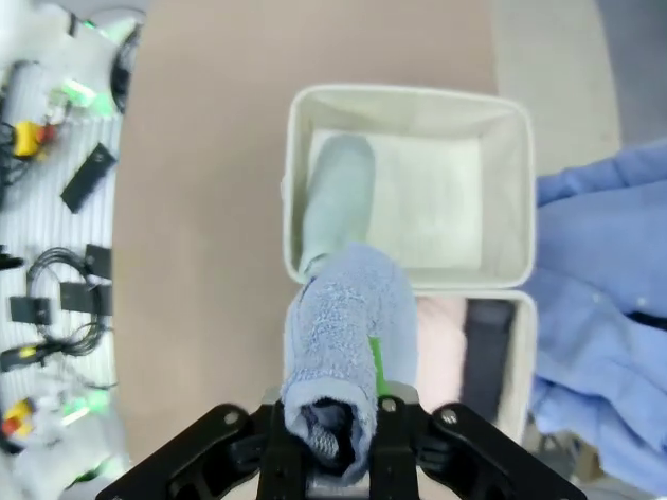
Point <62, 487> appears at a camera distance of 19.4 in.
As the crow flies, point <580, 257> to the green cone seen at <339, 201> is 13.8 in.
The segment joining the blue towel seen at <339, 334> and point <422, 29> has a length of 23.0 in.
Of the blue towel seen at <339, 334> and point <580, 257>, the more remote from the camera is point <580, 257>.
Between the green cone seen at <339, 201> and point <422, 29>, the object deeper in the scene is point <422, 29>.
